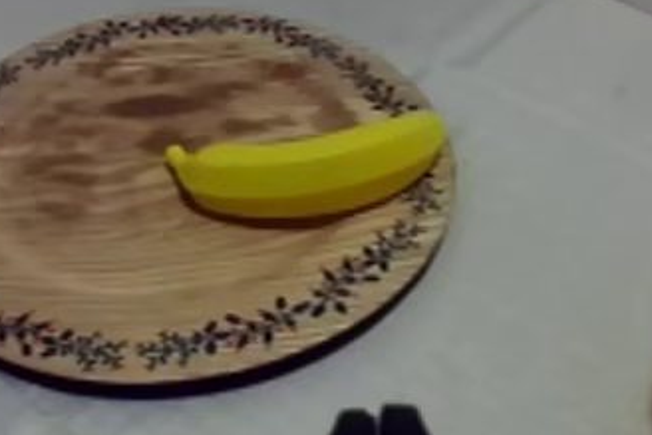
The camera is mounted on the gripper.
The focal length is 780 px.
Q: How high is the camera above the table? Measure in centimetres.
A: 26.5
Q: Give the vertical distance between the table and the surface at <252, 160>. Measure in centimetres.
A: 3.2
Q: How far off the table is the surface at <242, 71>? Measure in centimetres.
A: 0.0
